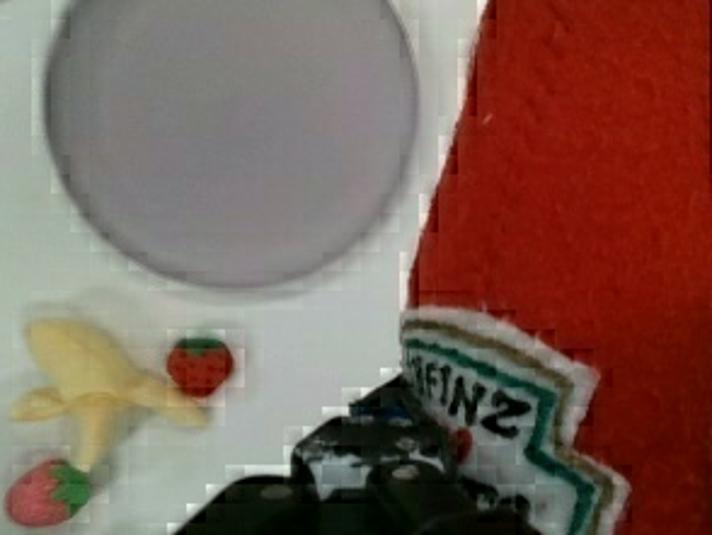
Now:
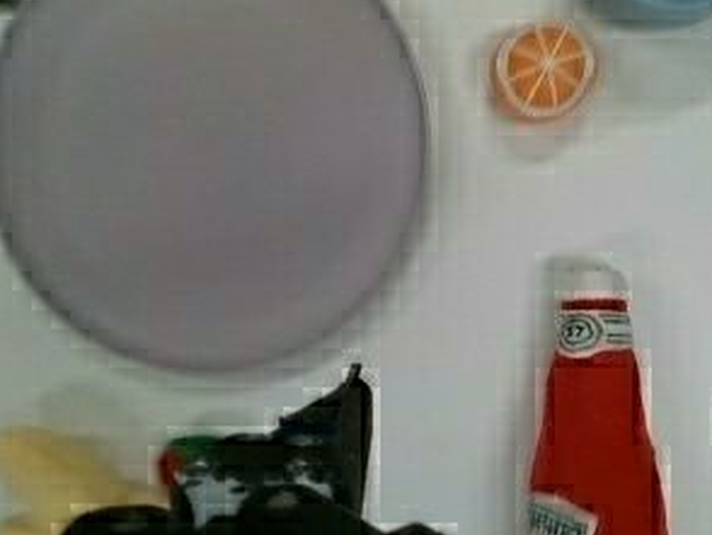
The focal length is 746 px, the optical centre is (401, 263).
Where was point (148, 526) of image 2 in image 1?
on the gripper
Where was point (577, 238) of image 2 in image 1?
hidden
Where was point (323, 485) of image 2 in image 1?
on the gripper
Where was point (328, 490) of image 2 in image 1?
on the gripper
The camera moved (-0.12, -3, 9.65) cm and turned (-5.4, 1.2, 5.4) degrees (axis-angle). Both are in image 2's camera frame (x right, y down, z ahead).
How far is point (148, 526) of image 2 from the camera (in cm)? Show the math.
Match in image 1: it moves with the camera, so can't triangulate
Depth by eye ≈ 9.4 cm
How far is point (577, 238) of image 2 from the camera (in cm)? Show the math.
Match in image 1: hidden, so can't triangulate
Depth by eye ≈ 40.1 cm
